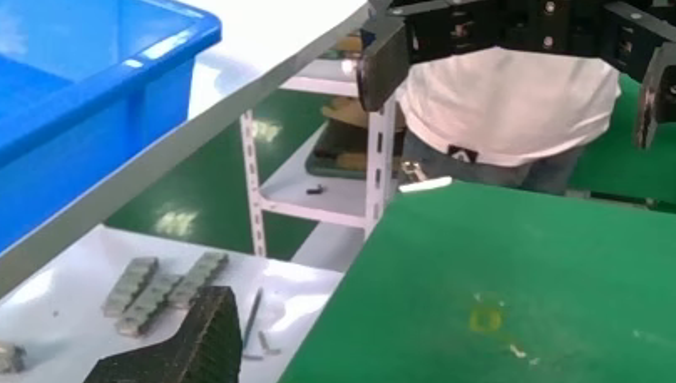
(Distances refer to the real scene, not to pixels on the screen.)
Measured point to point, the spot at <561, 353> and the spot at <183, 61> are 46 cm apart.
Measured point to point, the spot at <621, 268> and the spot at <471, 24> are 58 cm apart.
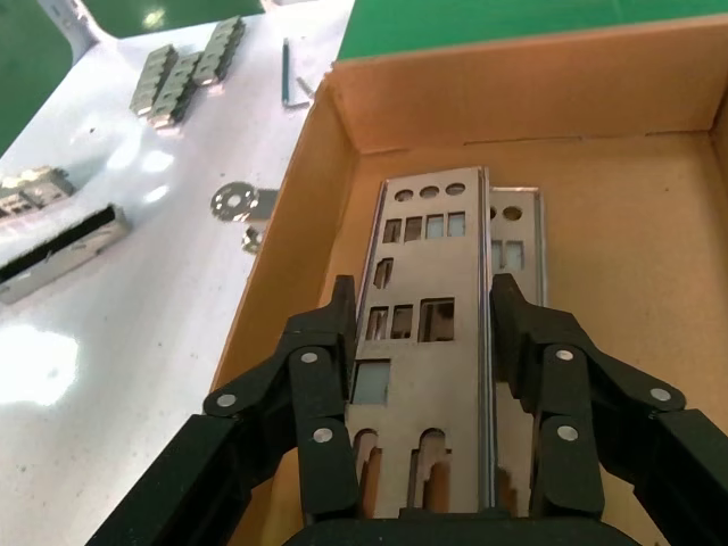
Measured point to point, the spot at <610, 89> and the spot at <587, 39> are 3 cm apart.
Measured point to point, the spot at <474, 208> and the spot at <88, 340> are 36 cm apart.
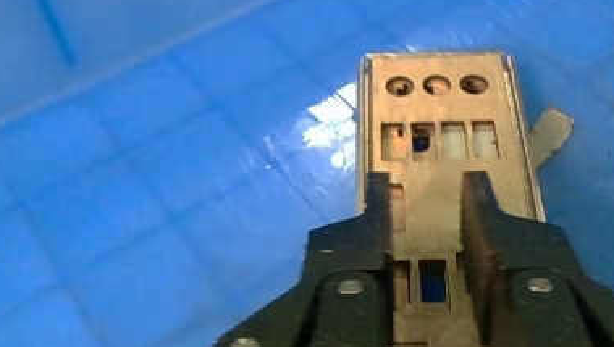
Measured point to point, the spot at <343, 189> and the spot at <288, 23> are 8 cm apart.
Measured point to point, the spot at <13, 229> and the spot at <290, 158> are 8 cm apart.
